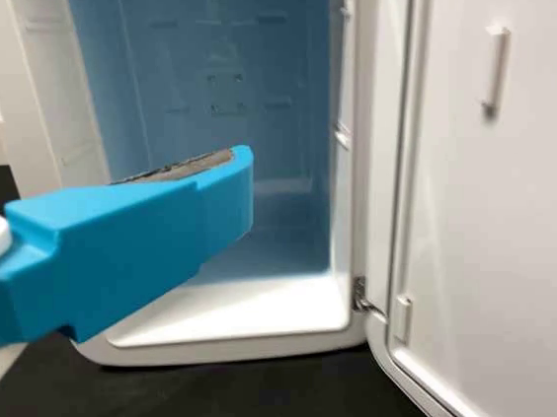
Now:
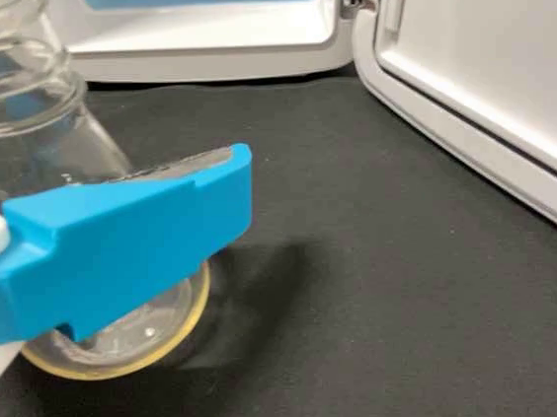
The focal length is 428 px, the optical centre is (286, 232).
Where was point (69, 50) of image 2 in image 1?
[115, 345]
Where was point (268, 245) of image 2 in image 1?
out of view
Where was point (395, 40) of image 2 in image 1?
[405, 345]
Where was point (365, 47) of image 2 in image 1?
[379, 341]
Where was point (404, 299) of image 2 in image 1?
out of view
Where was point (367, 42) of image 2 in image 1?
[380, 338]
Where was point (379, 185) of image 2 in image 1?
out of view
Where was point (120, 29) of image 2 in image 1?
[162, 313]
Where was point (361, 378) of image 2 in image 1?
out of view
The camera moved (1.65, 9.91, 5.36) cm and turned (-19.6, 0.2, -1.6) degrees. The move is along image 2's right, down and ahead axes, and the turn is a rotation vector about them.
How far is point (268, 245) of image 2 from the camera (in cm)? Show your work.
Match in image 1: out of view, so can't triangulate
Depth by eye ≈ 22.5 cm
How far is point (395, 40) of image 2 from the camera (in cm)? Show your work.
Match in image 1: (405, 345)
Lens distortion: small
With the camera's turn undone = (405, 345) rotated by (19.6, -0.2, 1.6) degrees = (399, 199)
Shift in y = 199 - 40 = 159 px
Pixels from centre = 199 - 232 = -33 px
Depth = (focal length * move down - pixels from centre * move ahead) / shift = (428 * 9.91 - (-33) * 5.36) / 159 = (4241.48 - (-176.88)) / 159 = 4418.36 / 159 = 27.8 cm
